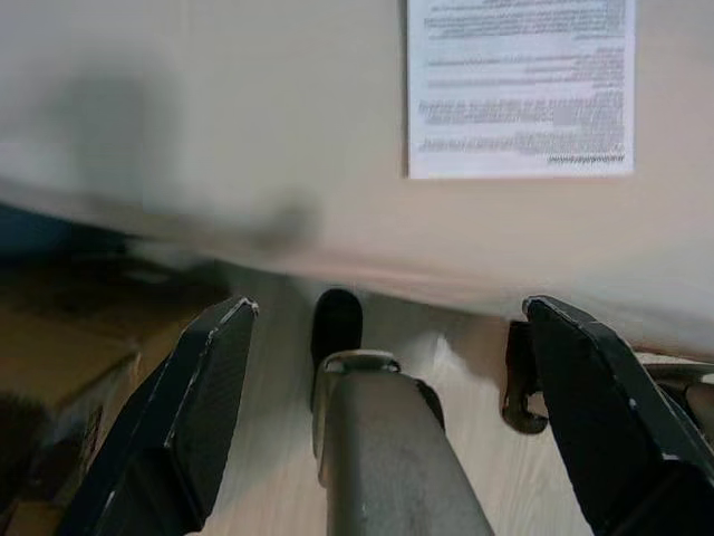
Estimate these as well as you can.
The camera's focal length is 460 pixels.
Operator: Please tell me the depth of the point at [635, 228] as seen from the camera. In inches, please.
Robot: About 8.0 in.
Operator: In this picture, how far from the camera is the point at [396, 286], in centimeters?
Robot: About 21.3 cm.
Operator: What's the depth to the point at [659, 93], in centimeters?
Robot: About 20.2 cm.
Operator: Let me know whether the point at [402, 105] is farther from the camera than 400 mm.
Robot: No.
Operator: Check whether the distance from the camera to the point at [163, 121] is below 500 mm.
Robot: Yes.
